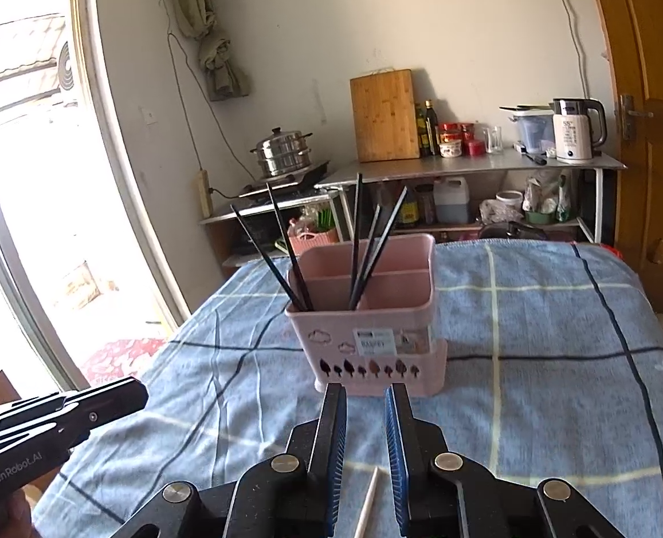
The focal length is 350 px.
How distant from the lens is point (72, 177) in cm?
217.6

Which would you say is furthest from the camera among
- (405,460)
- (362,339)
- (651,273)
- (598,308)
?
(651,273)

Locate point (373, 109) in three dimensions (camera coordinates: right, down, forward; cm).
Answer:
(18.6, -76.6, 155.0)

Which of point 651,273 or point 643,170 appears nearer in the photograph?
point 643,170

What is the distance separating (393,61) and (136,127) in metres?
1.199

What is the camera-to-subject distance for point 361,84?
1534 mm

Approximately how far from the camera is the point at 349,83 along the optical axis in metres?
1.581

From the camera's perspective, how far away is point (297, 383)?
15.91 inches

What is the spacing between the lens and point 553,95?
1.226 meters

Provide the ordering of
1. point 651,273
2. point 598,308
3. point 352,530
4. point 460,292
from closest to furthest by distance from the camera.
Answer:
point 352,530, point 598,308, point 460,292, point 651,273

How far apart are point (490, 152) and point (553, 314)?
1.217 m

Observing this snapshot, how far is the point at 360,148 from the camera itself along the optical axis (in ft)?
5.434

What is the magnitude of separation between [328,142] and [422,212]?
23.99 inches

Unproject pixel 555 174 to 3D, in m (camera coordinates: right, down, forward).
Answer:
(0.925, -0.428, 1.233)

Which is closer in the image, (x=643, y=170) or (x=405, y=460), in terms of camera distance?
(x=405, y=460)

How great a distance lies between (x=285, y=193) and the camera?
1.490 m

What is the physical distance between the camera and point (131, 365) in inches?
74.05

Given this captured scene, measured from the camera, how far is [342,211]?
142.3 cm

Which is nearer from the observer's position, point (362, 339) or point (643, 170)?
point (362, 339)

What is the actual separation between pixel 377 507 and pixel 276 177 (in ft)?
4.827

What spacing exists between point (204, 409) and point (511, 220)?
142.1 cm

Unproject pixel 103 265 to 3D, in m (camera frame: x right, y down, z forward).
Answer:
(-2.502, -0.102, 3.286)

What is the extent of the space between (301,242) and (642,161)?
1.477 meters
